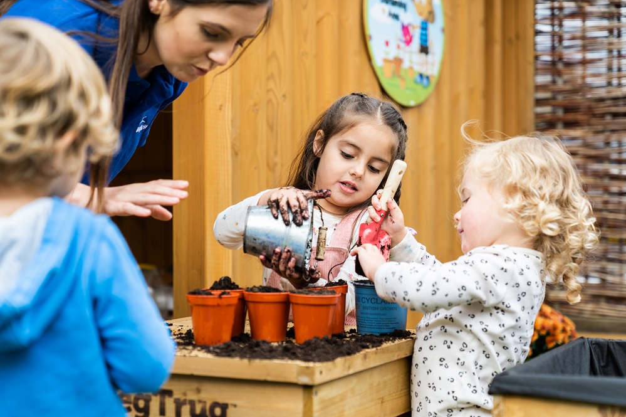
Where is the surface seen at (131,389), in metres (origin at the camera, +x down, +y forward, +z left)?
(0.25, 0.96, 0.25)

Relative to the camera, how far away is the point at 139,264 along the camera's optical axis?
421cm

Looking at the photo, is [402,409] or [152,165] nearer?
[402,409]

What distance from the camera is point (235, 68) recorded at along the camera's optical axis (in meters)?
2.54

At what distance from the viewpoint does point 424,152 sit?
155 inches

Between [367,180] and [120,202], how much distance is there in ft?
2.89

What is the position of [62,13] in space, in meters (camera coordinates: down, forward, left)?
(-0.40, 1.42, 0.51)

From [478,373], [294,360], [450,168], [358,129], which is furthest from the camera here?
[450,168]

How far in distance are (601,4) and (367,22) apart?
2115 millimetres

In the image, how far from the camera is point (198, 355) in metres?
1.23

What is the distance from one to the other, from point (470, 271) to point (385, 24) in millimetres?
2286

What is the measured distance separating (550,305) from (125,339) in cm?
421

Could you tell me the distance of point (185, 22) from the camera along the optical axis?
1443 mm

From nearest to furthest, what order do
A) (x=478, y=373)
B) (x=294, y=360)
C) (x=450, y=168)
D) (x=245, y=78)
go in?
(x=294, y=360) → (x=478, y=373) → (x=245, y=78) → (x=450, y=168)

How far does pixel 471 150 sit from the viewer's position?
186cm

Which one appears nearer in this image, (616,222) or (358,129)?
(358,129)

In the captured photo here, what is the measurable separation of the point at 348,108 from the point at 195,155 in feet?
2.04

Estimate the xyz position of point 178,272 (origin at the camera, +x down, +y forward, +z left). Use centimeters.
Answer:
(23, 247, 47)

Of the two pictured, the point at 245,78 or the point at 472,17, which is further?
the point at 472,17

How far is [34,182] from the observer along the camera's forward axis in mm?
902

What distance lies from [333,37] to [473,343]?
194cm

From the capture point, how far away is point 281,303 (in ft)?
4.45

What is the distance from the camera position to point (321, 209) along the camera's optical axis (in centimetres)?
210
